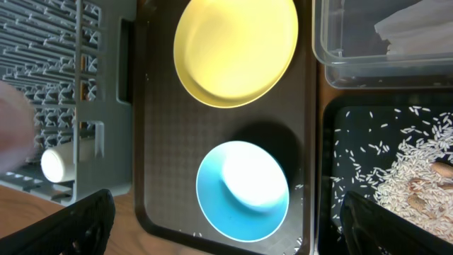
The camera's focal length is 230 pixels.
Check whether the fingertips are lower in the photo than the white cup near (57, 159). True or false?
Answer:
true
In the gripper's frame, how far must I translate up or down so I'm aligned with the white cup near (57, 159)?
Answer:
13cm down
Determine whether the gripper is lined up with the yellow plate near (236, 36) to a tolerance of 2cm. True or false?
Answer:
false
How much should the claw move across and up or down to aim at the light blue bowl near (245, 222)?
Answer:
3cm right and 17cm down
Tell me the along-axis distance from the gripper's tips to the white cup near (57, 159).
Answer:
23cm
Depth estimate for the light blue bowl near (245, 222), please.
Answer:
30cm
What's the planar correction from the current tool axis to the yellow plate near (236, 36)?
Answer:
2cm right and 5cm up
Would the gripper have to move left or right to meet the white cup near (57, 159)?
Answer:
left
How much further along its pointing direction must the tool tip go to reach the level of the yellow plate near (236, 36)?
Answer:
28cm
